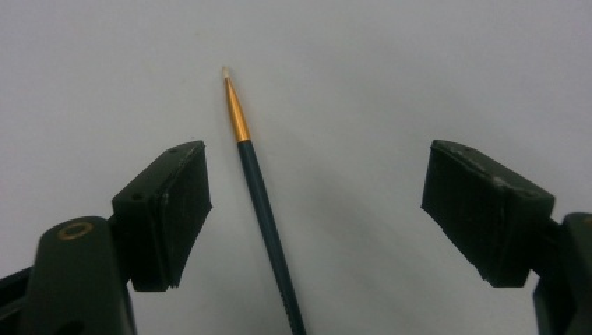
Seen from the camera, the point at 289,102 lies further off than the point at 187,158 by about seven centimetres.
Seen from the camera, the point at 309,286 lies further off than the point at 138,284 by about seven centimetres.
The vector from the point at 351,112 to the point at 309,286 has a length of nine centimetres.
